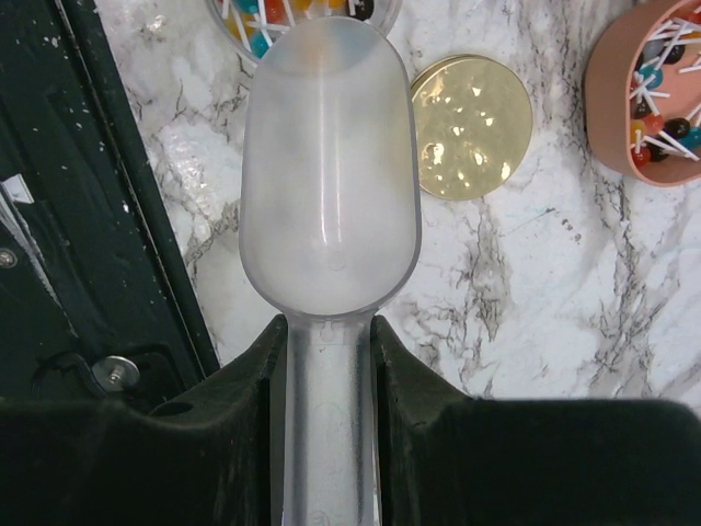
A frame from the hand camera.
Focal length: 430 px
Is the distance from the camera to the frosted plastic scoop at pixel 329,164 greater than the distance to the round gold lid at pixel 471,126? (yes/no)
no

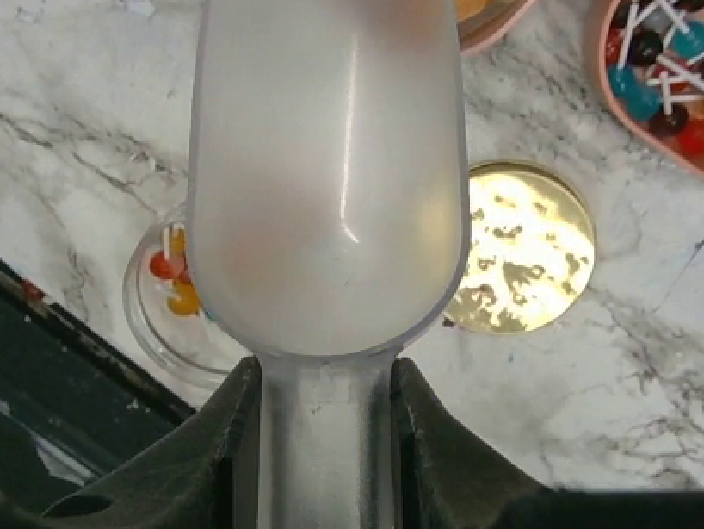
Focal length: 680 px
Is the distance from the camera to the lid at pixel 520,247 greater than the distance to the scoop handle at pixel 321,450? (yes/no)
yes

